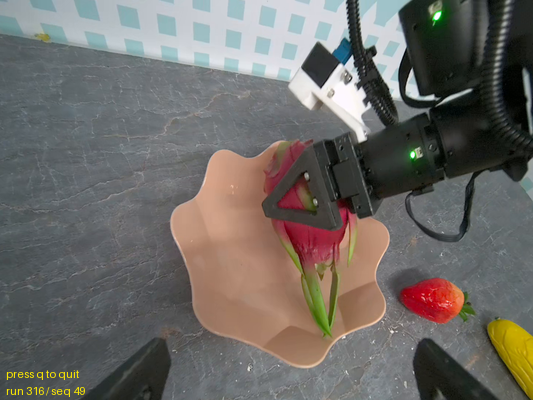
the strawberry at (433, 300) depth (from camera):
31.4 cm
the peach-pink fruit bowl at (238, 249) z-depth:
30.9 cm
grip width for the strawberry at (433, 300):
5.5 cm
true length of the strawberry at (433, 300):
8.6 cm
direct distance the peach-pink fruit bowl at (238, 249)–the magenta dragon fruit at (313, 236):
10.7 cm
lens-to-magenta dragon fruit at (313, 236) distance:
25.1 cm
